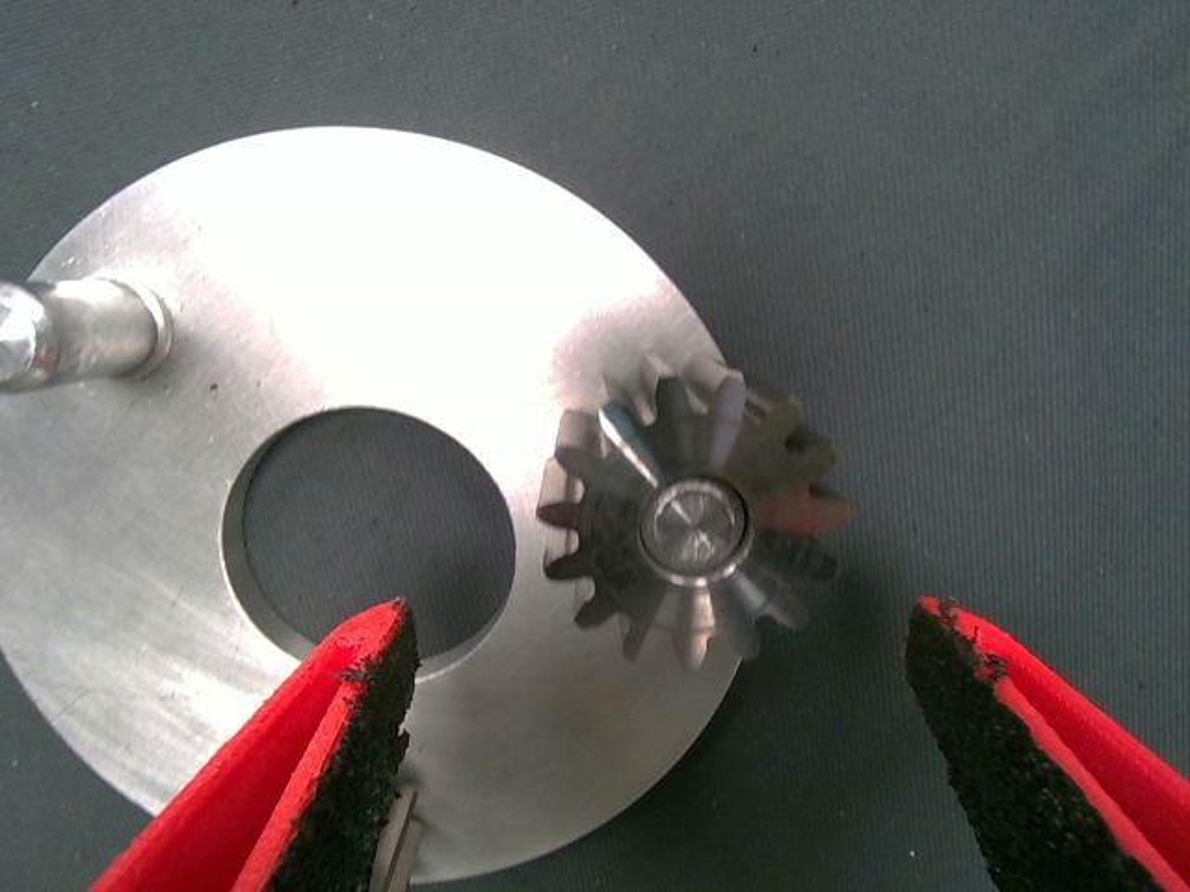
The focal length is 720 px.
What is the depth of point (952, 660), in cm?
8.5
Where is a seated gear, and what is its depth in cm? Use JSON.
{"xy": [692, 524], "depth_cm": 9.4}
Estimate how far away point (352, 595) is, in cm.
13.2
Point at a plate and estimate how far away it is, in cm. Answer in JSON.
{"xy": [372, 259], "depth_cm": 11.2}
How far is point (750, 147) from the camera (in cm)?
11.7
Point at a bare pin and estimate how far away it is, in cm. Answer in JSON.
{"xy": [75, 333], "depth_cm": 9.6}
